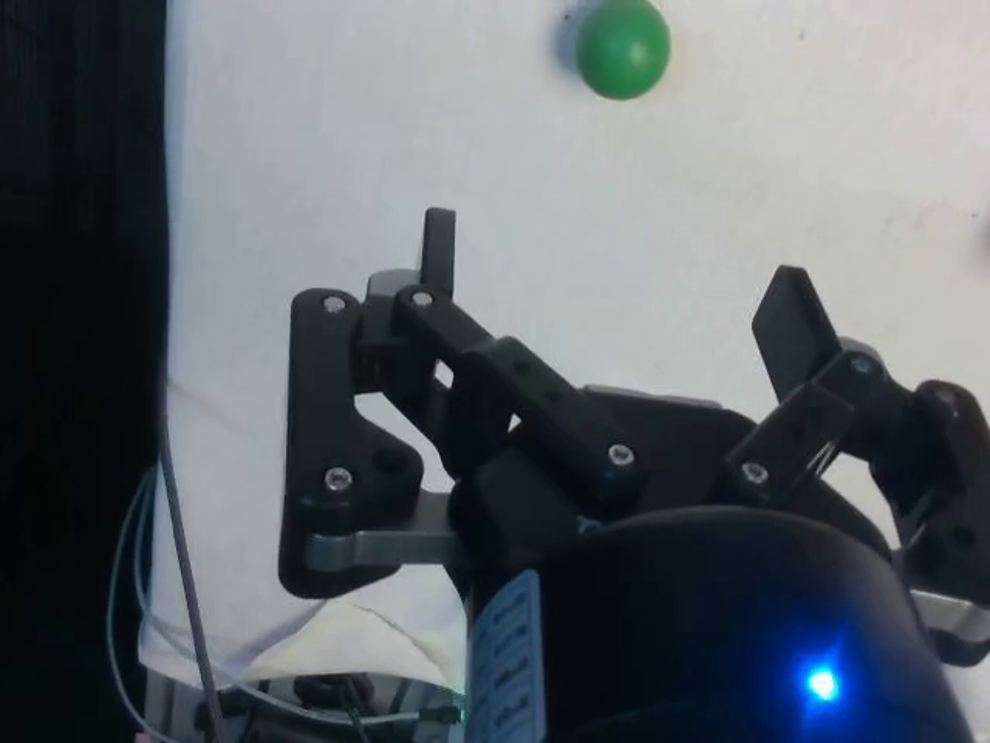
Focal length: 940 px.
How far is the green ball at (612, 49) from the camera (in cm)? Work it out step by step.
True span ~ 4.1 cm
Edge pixels: (577, 49), (669, 49)
Span in pixels = 669 - 577 = 92 px
Depth = focal length * true span / span in pixels = 940 * 4.1 / 92 = 41.9 cm
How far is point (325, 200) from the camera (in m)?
0.514
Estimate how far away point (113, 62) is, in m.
1.050
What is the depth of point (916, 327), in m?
0.575
